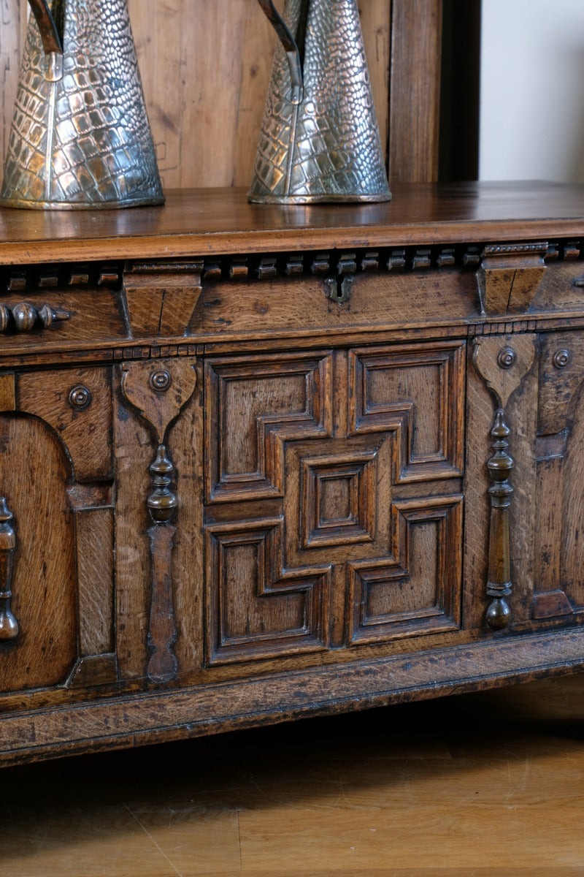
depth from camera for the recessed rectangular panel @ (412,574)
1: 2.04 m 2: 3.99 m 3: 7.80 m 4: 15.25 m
1
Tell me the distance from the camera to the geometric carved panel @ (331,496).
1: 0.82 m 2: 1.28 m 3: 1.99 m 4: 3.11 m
3
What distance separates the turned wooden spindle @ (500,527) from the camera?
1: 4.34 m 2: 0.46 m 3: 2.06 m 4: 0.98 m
3
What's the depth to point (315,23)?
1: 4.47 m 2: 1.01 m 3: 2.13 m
3
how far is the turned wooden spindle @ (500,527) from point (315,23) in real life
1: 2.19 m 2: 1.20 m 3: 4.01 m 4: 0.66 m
4
